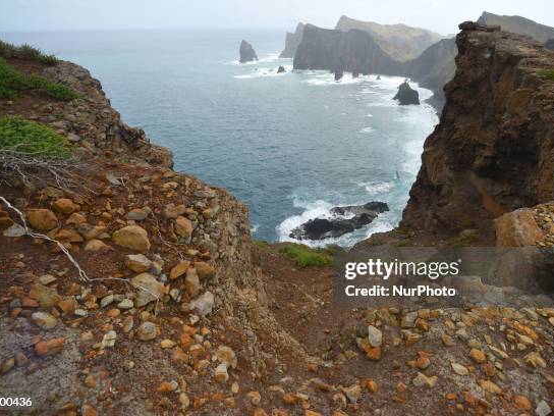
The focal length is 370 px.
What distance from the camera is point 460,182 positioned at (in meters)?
21.2

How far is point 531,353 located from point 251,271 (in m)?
6.22

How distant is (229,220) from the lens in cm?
871

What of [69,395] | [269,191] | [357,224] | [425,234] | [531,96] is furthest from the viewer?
[269,191]

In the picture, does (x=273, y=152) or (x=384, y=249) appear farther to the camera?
(x=273, y=152)

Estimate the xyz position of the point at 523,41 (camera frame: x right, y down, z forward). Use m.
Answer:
(12.97, -8.74, 19.25)

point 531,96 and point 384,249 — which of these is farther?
point 384,249

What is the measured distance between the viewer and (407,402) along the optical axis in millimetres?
5171

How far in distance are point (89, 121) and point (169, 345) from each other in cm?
868

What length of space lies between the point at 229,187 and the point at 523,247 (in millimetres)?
36332

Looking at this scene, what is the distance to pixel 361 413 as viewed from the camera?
5039mm

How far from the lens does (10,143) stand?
653 centimetres

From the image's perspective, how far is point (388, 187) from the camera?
145 feet

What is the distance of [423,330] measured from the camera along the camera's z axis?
251 inches

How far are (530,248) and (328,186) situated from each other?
119 ft

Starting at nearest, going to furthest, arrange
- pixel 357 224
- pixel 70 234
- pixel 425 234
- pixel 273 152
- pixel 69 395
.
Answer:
1. pixel 69 395
2. pixel 70 234
3. pixel 425 234
4. pixel 357 224
5. pixel 273 152

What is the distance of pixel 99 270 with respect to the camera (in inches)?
207

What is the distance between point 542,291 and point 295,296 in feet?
20.8

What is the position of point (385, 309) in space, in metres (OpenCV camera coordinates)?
(2.09, 1.96, 7.07)

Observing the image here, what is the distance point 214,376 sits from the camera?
4.68 metres

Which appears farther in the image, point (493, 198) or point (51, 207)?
point (493, 198)

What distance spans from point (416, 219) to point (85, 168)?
21.9 meters

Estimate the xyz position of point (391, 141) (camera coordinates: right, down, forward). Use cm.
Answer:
(1876, -1091, 6000)
